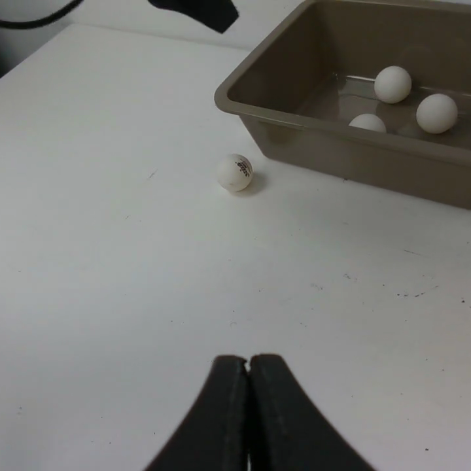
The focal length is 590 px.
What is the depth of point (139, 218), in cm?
65.6
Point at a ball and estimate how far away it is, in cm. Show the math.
Pixel: (437, 112)
Endpoints: (423, 100), (451, 127)
Apparent size = √((451 − 423)² + (127 − 100)²) = 39 px
True size ≈ 4.0 cm
Distance from the camera = focal length × true size ÷ apparent size = 590 × 4.0 ÷ 39 = 60.5 cm
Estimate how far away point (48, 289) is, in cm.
61.3
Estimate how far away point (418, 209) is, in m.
0.572
